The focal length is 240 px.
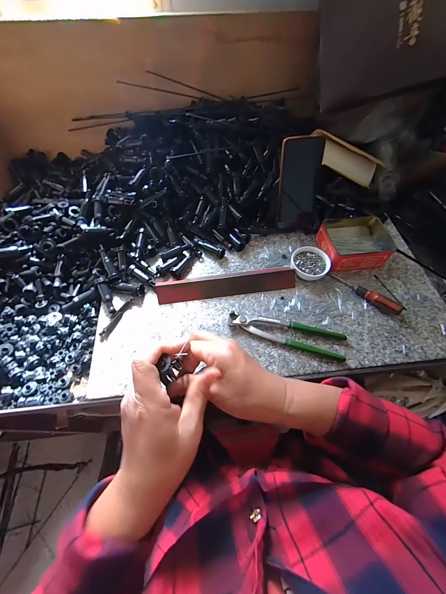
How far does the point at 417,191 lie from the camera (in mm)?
565

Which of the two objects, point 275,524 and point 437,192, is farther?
point 437,192

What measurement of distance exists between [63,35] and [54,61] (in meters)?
0.05

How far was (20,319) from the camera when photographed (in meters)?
0.41

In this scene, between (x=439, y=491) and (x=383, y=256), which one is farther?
(x=383, y=256)

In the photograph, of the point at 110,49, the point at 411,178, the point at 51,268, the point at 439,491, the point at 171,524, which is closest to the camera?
the point at 439,491

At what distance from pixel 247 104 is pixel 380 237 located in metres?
0.41

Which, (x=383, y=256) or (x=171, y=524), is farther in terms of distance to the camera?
(x=383, y=256)

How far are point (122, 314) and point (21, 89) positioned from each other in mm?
559

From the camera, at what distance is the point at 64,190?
1.775 feet

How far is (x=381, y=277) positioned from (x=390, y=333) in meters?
0.12

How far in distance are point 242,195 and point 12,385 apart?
53.4 cm

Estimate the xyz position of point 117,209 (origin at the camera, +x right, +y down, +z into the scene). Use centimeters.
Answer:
(-21.4, -17.9, 48.4)

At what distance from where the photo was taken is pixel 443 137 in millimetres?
544

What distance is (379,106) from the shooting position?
1.821 feet

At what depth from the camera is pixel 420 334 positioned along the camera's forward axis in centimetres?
41.7

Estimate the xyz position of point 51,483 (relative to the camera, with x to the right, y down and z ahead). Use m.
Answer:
(-0.708, 0.770, 0.978)

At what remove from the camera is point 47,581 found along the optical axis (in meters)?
0.20

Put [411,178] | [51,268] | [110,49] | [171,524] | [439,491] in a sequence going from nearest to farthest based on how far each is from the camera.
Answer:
[439,491] < [171,524] < [51,268] < [110,49] < [411,178]

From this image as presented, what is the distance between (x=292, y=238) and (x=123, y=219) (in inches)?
14.32

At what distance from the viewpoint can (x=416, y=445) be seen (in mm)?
248

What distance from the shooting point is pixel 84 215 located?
481 millimetres

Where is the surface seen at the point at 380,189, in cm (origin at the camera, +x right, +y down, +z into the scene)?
(39.4, -26.8, 59.4)
